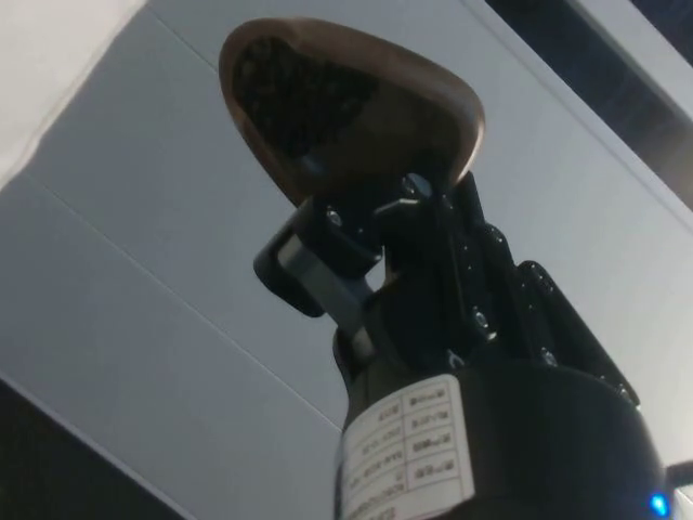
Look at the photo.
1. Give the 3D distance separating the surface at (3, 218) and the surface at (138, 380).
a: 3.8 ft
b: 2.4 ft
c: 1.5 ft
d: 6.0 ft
c
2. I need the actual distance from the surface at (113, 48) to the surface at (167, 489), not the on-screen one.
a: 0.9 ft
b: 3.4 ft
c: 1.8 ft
b
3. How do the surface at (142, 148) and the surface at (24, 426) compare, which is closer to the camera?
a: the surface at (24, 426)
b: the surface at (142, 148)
b
